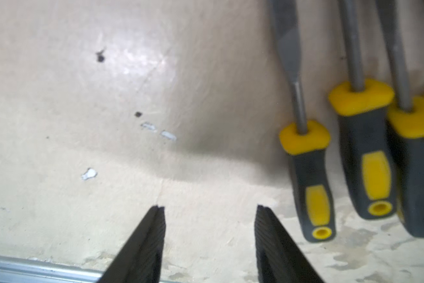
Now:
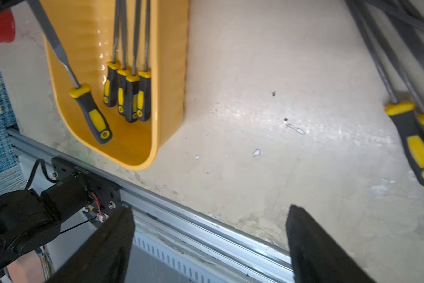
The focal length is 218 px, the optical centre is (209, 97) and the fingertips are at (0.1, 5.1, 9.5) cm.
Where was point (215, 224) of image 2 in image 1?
[47, 268]
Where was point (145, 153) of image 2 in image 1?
out of view
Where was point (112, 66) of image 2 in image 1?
out of view
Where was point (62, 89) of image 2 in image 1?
out of view
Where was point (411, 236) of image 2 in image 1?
[316, 251]
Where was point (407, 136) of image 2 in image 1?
[365, 152]
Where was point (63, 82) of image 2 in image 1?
out of view
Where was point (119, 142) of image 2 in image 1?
out of view
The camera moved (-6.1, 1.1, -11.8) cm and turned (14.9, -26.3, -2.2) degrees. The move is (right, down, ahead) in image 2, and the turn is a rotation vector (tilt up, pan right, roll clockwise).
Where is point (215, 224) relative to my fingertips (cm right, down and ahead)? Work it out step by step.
Same point in image 1: (47, 268)
Lens distortion: small
Corrected for the turn = (47, 268) rotated by (-14.9, 26.3, 2.2) degrees = (142, 321)
Disparity in y = 321 - 224 = 97 px
Pixels from centre = 321 - 97 = 224 px
Depth = (focal length × move down - pixels from centre × move ahead) / disparity = (218 × 1.1 - 224 × (-11.8)) / 97 = (239.8 - (-2643.2)) / 97 = 2883 / 97 = 29.7 cm
Right of the camera ≈ 0.8 cm
Down from the camera ≈ 16.1 cm
From the fingertips = (right, down, depth) - fingertips = (0.8, 16.1, 29.7) - (0.1, 5.1, 9.5) = (0.7, 11.0, 20.2) cm
Would closing now pinch that exact spot? no
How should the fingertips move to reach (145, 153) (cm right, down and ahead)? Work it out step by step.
Same point in image 1: out of view, so can't triangulate
Depth ≈ 24.8 cm
Right of the camera ≈ -7.3 cm
Down from the camera ≈ 5.9 cm
From the fingertips = (right, down, depth) - fingertips = (-7.3, 5.9, 24.8) - (0.1, 5.1, 9.5) = (-7.4, 0.8, 15.3) cm
Would closing now pinch that exact spot? no
